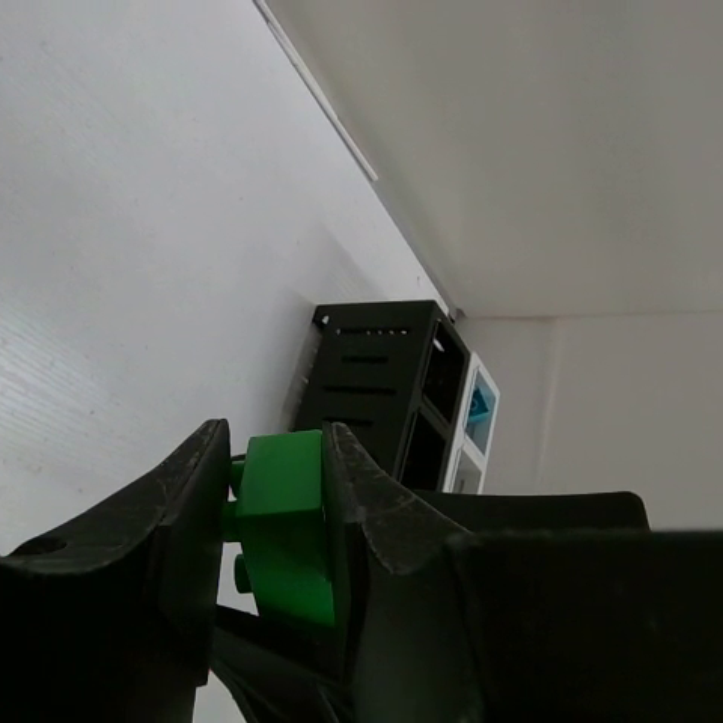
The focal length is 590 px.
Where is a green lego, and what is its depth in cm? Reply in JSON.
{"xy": [277, 520], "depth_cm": 12.7}
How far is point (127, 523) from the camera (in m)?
0.084
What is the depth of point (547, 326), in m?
0.892
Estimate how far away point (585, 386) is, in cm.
81.9
